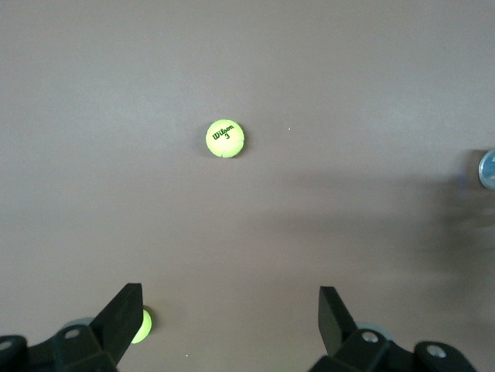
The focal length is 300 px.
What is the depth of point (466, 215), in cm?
60.7
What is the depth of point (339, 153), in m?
0.588
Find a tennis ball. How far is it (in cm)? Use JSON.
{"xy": [224, 135], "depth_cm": 52.1}
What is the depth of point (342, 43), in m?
0.556
